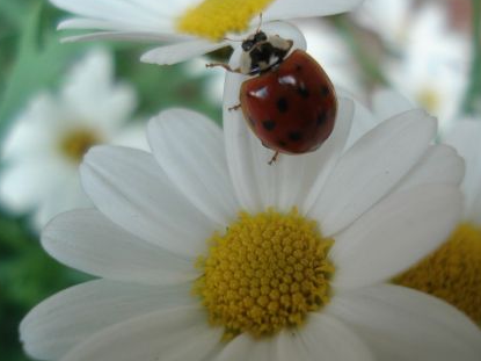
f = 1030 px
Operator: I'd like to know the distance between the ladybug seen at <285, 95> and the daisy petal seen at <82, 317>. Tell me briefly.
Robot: Around 0.019 m, point to point.
